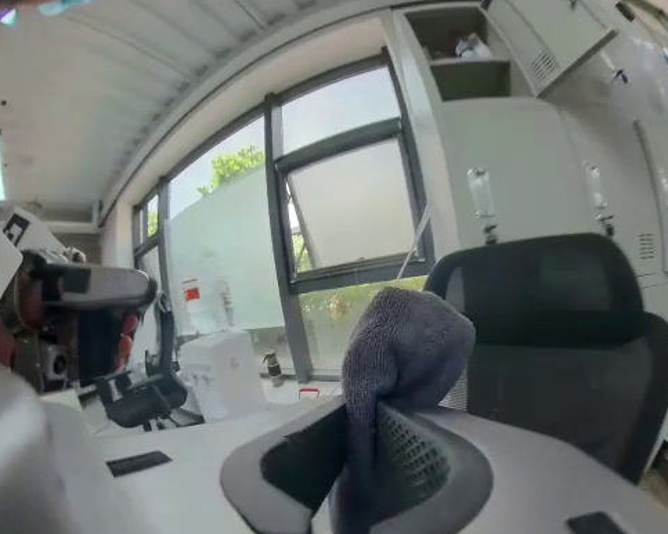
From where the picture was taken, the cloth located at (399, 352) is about 9.1 cm away.
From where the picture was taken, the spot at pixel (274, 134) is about 148.3 cm away.
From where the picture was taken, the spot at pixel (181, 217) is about 205.5 cm away.
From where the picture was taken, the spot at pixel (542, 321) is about 21.7 cm away.
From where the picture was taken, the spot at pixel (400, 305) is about 9.8 cm away.
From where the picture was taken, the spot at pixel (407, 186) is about 119.8 cm away.
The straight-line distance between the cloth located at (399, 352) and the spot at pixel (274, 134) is 180.8 cm.
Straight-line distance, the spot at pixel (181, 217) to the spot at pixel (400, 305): 263.6 cm.
